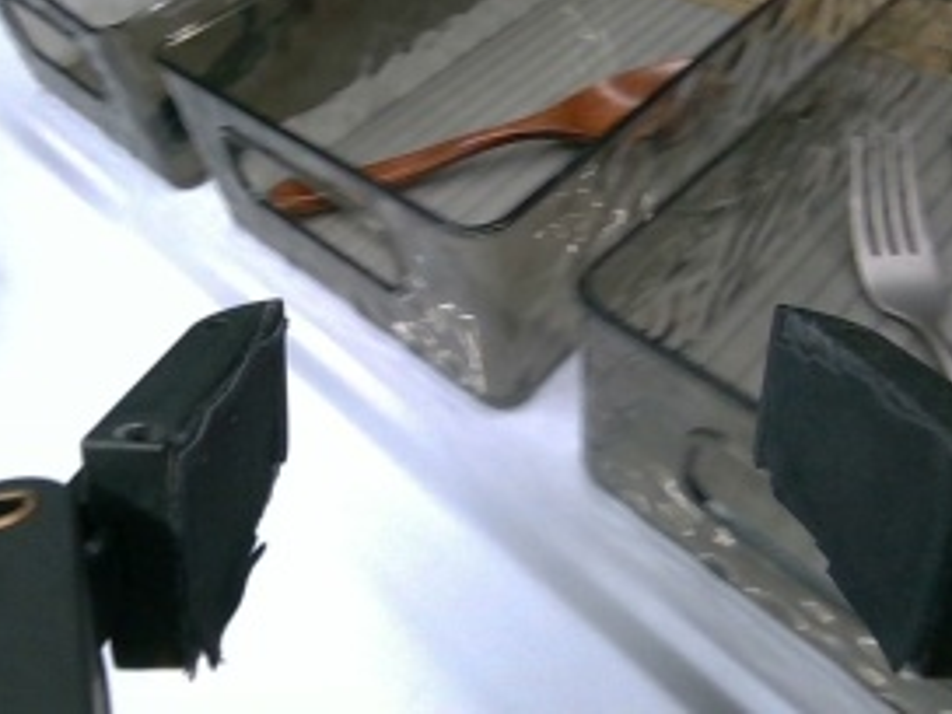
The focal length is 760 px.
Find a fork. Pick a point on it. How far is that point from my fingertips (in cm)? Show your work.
Where the fingertips would meet: pixel (507, 338), depth: about 11.2 cm
Fork: pixel (904, 285), depth: about 23.8 cm
Ahead = object depth - fingertip depth = 23.8 - 11.2 = 12.6 cm
Right of the fingertips: about 13.5 cm
Down from the fingertips: about -0.9 cm
Total distance = sqrt(ahead^2 + right^2 + down^2) = sqrt(12.6^2 + 13.5^2 + (-0.9)^2) = 18.5 cm
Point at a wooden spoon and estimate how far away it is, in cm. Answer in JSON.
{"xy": [593, 110], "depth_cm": 30.0}
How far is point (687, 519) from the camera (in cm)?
18.0
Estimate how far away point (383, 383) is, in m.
0.244
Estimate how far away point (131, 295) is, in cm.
28.8
